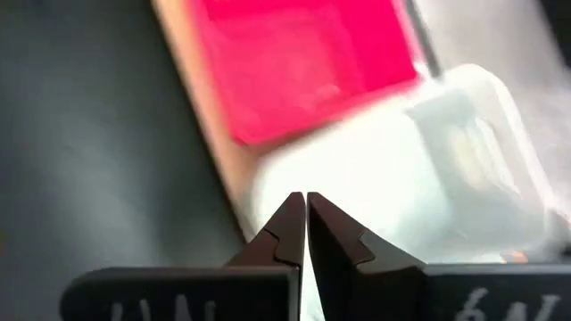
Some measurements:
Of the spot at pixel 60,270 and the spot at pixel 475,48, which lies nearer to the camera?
the spot at pixel 60,270
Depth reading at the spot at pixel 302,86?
27.1 cm
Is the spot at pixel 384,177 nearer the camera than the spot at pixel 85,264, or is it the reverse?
the spot at pixel 85,264
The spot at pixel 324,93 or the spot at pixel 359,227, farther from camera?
the spot at pixel 324,93
